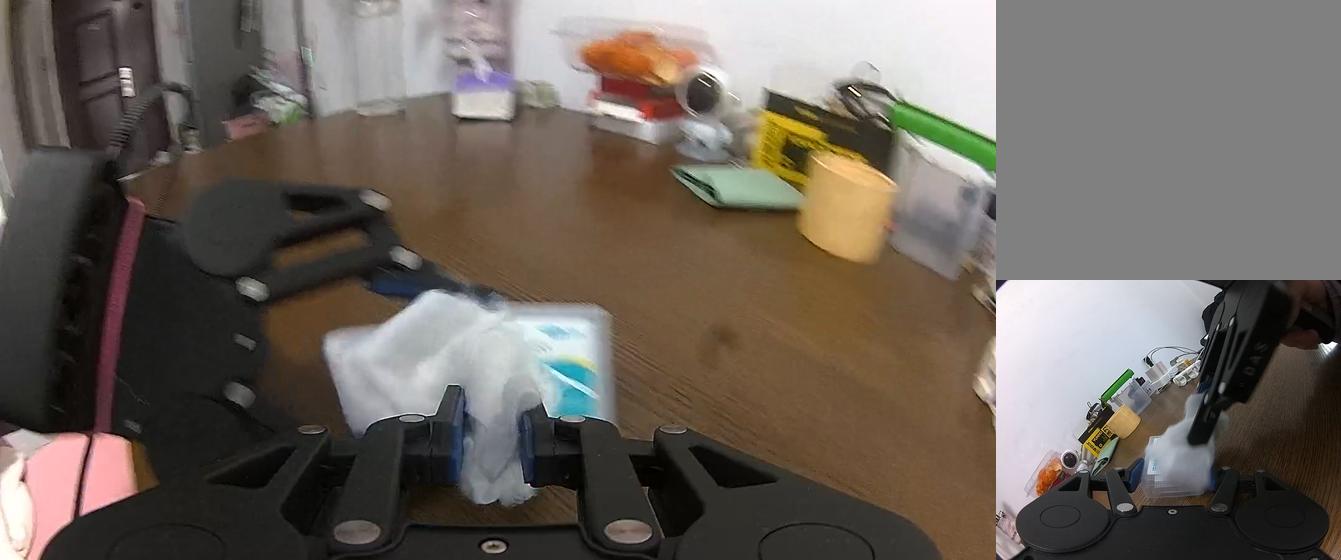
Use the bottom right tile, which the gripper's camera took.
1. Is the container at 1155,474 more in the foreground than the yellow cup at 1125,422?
yes
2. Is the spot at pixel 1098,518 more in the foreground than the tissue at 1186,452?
yes
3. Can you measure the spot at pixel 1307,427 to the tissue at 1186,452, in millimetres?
111 millimetres
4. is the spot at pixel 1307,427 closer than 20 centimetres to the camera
yes
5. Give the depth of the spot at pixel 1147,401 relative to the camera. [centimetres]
62.1 centimetres
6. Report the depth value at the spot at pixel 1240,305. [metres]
0.072 metres
